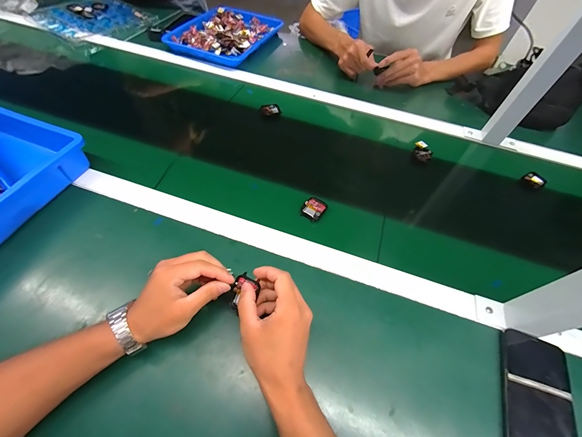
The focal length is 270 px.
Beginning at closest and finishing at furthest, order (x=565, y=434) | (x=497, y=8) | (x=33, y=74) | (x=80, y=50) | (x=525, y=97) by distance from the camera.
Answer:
1. (x=565, y=434)
2. (x=525, y=97)
3. (x=497, y=8)
4. (x=80, y=50)
5. (x=33, y=74)

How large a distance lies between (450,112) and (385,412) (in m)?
0.724

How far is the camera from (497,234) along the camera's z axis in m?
1.001

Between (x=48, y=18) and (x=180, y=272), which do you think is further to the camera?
(x=48, y=18)

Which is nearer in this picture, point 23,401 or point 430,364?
point 23,401

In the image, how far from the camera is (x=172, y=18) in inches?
34.60

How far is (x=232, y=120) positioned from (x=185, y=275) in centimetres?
113.9

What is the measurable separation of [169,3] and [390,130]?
34.81 inches

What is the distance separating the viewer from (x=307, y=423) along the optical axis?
0.259 metres

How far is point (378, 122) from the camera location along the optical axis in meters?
1.031

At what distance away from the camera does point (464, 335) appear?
1.223ft

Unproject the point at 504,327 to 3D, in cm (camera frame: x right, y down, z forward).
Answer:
(29.7, 15.1, 37.7)

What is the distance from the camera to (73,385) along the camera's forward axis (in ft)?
0.943

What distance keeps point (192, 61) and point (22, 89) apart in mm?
915

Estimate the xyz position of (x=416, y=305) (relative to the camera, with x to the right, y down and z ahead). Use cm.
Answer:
(18.3, 12.6, 39.6)

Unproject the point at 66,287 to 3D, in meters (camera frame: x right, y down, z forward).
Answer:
(-0.312, 0.096, 0.376)

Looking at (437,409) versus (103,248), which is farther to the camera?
(103,248)

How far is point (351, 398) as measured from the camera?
328 millimetres

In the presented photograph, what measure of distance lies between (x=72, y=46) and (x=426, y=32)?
3.211 ft

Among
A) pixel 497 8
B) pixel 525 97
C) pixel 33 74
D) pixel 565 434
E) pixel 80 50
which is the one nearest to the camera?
pixel 565 434

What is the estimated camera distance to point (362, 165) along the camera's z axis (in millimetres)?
905

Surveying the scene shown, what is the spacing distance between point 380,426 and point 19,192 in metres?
0.569

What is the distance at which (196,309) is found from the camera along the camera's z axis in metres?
0.315
